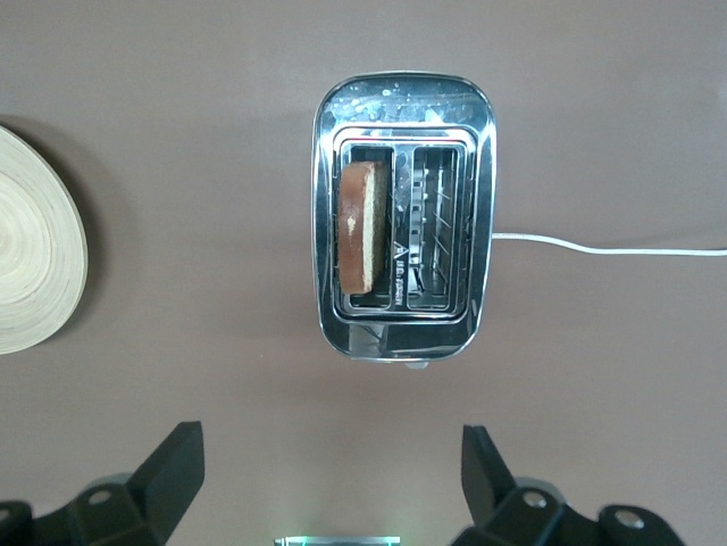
Need the farther of the toaster at (403,113) and the spot at pixel (646,339) from the camera.

the spot at pixel (646,339)

Please report the distance between the lens and the spot at pixel (219,495). Measure in centimeters. Round it.

67 cm

how far away is the spot at pixel (274,48) from the camera in this shot
Measure in centimeters. Round it.

51 cm

Say whether the spot at pixel (524,30) is located less than 38 cm from the camera that shot this. Return a boolean.

false

Is the spot at pixel (543,367) at less than 100 cm from the camera? Return a boolean.

true

Say how far the spot at pixel (646,339) is from the toaster at (403,113). Measure in centimeters. Round it.

47 cm

what depth is the spot at pixel (316,444) at
Measure in centimeters. Round it.

64 cm

The spot at pixel (418,150) is how far from the camera, in centimeters? Round it.

36 cm

